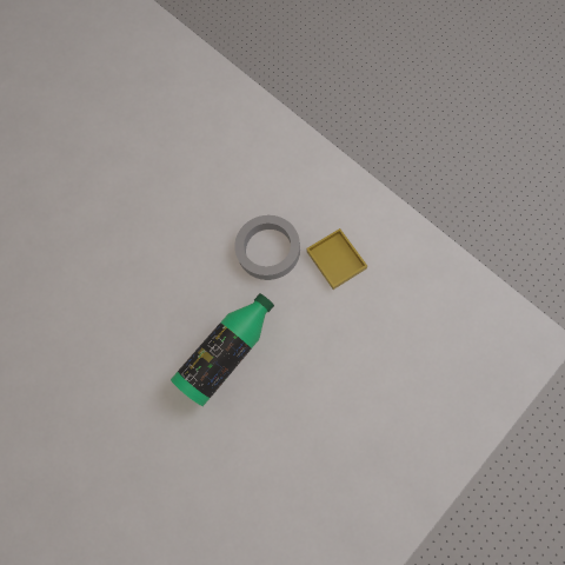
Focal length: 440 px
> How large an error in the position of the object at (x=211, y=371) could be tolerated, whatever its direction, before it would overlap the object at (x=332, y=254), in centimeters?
10
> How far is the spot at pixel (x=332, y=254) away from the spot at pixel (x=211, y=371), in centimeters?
27
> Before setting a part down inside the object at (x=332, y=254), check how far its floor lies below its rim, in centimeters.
1
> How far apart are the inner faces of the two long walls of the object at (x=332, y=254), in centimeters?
6
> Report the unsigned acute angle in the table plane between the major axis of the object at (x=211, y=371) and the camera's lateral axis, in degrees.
50
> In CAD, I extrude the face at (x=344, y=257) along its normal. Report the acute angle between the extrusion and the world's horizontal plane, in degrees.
90
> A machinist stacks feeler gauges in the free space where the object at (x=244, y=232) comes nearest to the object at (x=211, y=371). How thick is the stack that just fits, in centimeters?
3
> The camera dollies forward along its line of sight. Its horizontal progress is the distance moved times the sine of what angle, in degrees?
19
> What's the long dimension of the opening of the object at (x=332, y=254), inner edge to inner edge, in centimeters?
7
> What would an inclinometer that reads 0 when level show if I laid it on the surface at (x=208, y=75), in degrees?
0
